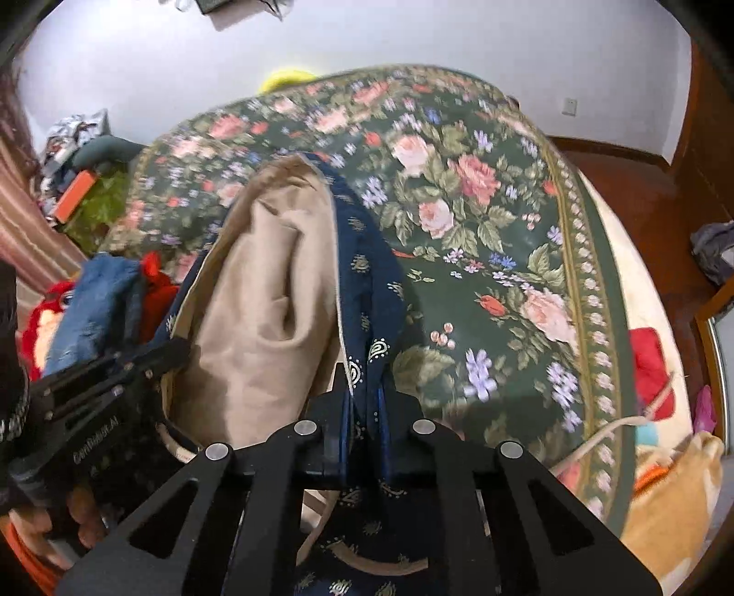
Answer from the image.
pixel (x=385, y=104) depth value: 277 mm
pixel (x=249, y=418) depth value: 142 mm
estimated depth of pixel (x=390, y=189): 249 mm
